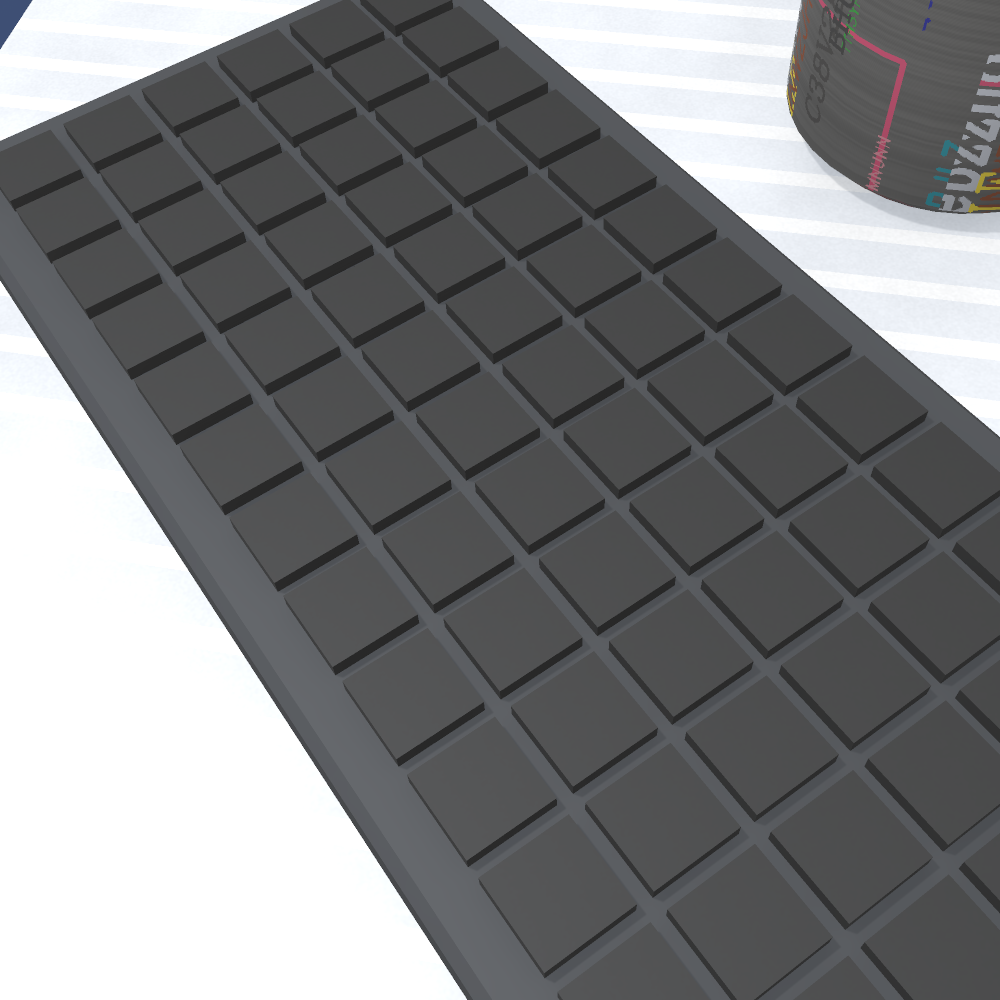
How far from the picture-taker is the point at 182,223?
0.26 m

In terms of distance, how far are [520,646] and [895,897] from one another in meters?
0.07

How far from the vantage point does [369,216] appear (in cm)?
25.5

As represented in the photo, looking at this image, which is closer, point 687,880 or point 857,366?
point 687,880

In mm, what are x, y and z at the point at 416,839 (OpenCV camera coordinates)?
(-12, 50, 185)

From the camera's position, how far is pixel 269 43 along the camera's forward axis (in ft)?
0.94

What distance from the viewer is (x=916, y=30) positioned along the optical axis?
0.23 meters

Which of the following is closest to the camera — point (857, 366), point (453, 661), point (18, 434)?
point (453, 661)

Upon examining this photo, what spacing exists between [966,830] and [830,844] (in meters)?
0.02

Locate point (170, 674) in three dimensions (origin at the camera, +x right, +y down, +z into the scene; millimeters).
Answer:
(-57, 30, 218)

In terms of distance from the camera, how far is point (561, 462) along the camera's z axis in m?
0.22

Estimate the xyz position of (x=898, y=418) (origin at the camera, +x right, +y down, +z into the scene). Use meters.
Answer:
(0.070, -0.014, 0.221)

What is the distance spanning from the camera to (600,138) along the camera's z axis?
0.884ft

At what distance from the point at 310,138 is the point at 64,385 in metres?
0.07

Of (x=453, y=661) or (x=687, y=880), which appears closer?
(x=687, y=880)

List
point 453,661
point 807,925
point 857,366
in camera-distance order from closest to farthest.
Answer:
point 807,925
point 453,661
point 857,366

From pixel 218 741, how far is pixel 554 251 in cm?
11.3

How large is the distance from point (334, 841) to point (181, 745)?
0.104 ft

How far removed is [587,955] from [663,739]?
34 millimetres

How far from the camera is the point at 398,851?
18.5 cm

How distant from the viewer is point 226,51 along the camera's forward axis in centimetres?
29.2

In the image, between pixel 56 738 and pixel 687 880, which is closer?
pixel 687 880

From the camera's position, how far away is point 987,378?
0.25 meters
